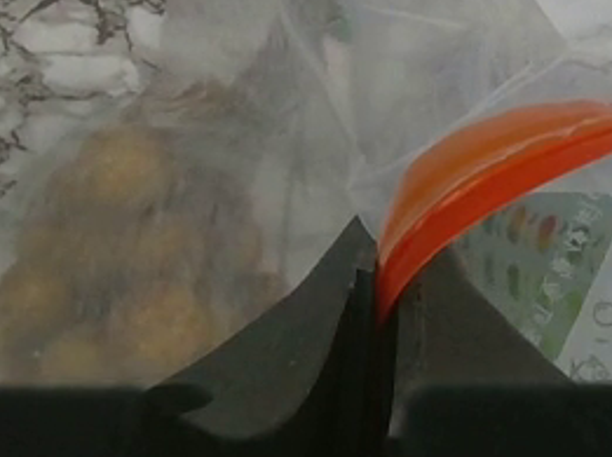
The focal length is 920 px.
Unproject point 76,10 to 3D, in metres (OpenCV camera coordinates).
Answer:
(-0.082, -0.078, 0.336)

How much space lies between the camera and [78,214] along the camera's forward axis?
34.3 cm

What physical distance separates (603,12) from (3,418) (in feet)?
1.386

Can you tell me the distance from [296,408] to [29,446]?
0.038 m

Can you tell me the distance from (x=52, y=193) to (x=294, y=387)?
278 millimetres

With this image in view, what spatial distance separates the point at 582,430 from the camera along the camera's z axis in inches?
1.28

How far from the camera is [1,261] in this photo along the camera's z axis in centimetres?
34.2

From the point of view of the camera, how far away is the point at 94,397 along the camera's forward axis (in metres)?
0.036

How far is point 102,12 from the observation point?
339mm

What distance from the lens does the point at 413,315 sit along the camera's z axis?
0.098 m

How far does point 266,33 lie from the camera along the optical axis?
34.8 cm

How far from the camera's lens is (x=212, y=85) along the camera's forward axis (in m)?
0.350

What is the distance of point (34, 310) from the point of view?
34.2cm

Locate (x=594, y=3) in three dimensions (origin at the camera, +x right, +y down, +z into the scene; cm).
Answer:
(13.6, -10.6, 41.3)

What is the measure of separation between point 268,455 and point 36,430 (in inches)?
0.47

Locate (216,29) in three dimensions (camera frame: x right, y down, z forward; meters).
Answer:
(-0.033, -0.076, 0.349)
